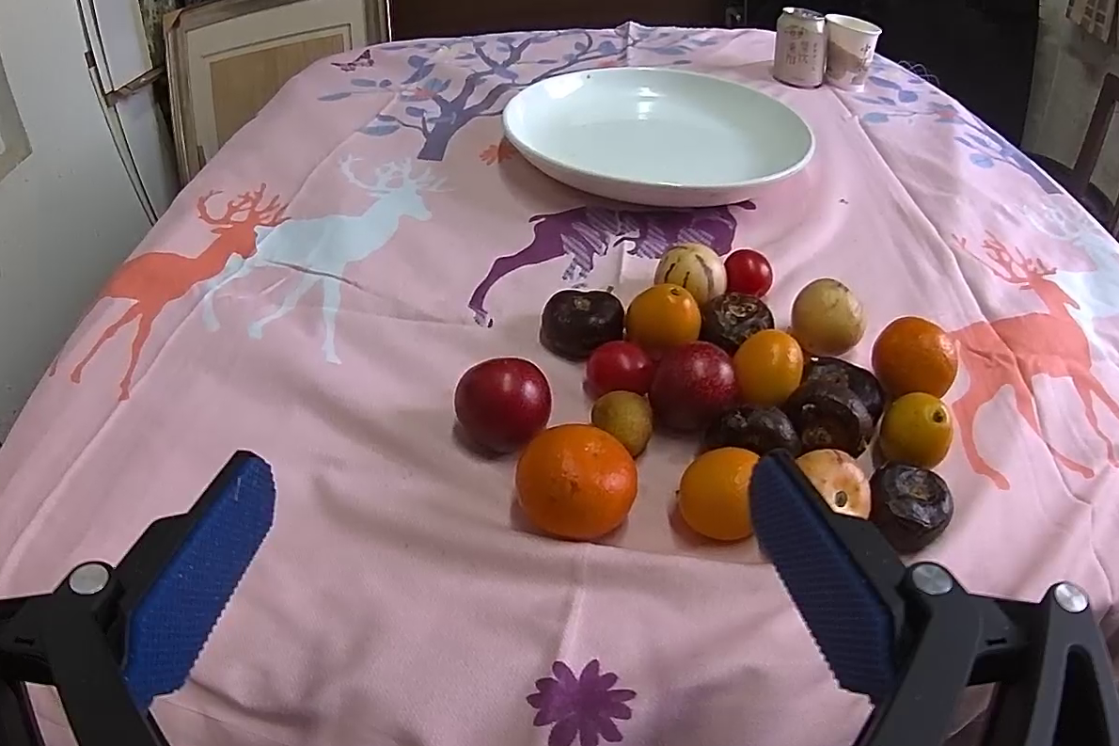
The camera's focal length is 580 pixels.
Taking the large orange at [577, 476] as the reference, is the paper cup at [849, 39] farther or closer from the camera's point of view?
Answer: Farther
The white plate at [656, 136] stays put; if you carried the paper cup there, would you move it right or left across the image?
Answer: Left
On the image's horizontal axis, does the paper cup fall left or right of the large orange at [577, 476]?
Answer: Right
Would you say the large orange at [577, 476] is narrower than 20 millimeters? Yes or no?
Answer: No
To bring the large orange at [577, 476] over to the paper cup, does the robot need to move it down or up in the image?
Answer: Up
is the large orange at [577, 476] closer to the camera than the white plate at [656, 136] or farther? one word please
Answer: Closer
